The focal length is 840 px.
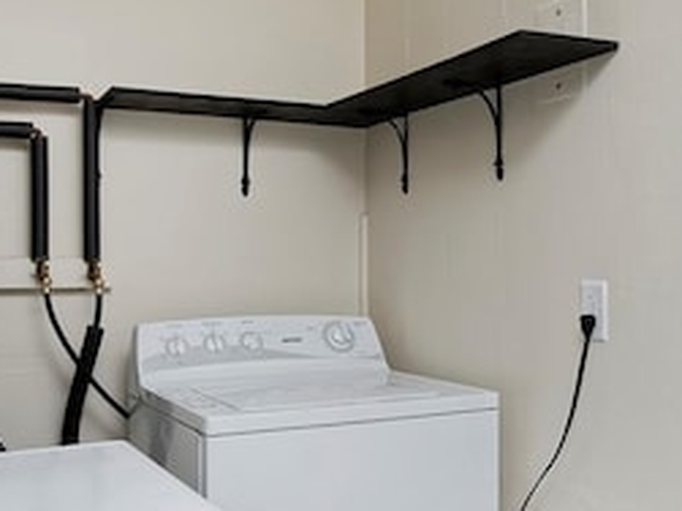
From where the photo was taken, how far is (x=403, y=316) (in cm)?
248

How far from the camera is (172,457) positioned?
1858mm

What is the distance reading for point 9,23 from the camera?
2.28 m

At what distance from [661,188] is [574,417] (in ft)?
1.76

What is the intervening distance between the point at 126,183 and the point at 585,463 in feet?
4.70

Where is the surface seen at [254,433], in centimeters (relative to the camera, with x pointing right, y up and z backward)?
(-17, -36, -169)

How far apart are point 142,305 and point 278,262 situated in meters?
0.43

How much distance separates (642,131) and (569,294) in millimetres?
392

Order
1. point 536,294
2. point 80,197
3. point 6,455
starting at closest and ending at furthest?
point 6,455
point 536,294
point 80,197

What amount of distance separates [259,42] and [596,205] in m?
1.26

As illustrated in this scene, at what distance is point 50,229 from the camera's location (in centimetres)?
229

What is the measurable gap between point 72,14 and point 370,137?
94cm

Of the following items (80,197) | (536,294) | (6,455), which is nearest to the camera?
(6,455)

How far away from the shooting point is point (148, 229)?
2419 mm

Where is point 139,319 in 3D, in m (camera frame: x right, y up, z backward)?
(-0.56, -0.18, -2.40)

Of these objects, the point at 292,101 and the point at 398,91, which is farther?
the point at 292,101

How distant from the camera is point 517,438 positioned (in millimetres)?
1997

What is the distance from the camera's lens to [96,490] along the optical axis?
133 centimetres

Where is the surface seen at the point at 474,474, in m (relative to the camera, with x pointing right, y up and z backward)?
(0.31, -0.50, -1.91)

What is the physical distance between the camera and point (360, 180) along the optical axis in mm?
2717

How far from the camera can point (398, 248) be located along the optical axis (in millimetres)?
2523

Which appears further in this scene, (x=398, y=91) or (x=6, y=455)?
(x=398, y=91)

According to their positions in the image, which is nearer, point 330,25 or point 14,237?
point 14,237
